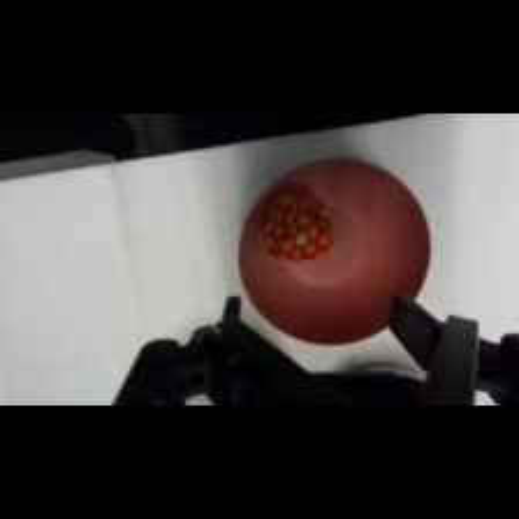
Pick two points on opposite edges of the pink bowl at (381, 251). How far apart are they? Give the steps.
Actual span ≈ 17.4 cm
Edges: (270, 320), (399, 180)
Span in pixels = √((399 - 270)² + (320 - 180)²) = 190 px
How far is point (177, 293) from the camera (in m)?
0.332
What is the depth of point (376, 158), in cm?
29.6
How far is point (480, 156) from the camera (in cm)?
29.1
